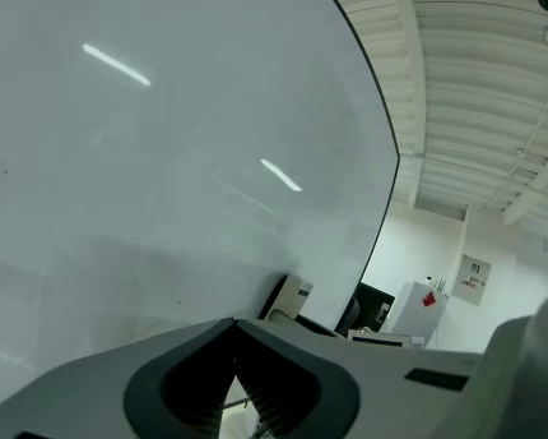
So how much further back is the surface at (274, 204) than the whiteboard at (65, 142), then? Give it in cm. Round it.
19
How much farther into the scene does the eraser at (287, 297) lie than the surface at (154, 239)? Give it in cm. Round it.
11
I want to know how far the eraser at (287, 297) is from the whiteboard at (65, 142). Give it in cm. Round it.
33
Camera-to-surface at (306, 211) range? Give it in cm. Round it.
35
Judging from the image, how far is the surface at (306, 211) from the surface at (274, 204)? Give it in cm. Round it.
8
What's the range from the camera to the surface at (233, 203)? Give it in cm. Round it.
24
